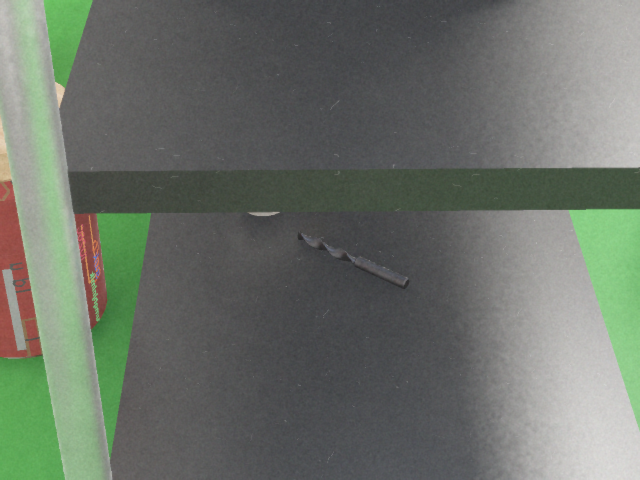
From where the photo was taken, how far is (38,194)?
310 mm

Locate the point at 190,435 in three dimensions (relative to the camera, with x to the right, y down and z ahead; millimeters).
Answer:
(-47, 71, 435)

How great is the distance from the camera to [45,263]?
0.323m

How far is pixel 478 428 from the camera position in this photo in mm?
438

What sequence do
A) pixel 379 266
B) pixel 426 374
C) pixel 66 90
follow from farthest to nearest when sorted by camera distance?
pixel 379 266 → pixel 426 374 → pixel 66 90

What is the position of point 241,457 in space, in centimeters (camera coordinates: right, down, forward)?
(-2.8, 7.7, 42.7)

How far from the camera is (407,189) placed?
31.9 centimetres

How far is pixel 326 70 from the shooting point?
0.359 m

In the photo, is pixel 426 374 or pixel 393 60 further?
pixel 426 374

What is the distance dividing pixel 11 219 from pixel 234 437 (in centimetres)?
11.4

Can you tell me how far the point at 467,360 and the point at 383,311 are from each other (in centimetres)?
4.3

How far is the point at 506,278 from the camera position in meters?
0.510

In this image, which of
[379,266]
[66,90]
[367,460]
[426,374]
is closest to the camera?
[66,90]

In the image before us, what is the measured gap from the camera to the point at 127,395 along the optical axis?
45.2 centimetres

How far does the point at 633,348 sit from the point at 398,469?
0.129 m

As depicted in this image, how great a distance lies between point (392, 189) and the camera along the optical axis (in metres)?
0.319

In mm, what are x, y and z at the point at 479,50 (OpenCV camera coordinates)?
(49, -58, 369)

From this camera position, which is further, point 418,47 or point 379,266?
point 379,266

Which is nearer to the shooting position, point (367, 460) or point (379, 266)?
point (367, 460)

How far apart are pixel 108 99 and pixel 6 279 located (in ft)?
0.452

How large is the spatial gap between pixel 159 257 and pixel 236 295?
1.71 inches

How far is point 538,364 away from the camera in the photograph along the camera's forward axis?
0.466 m

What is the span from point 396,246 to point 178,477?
6.23 inches
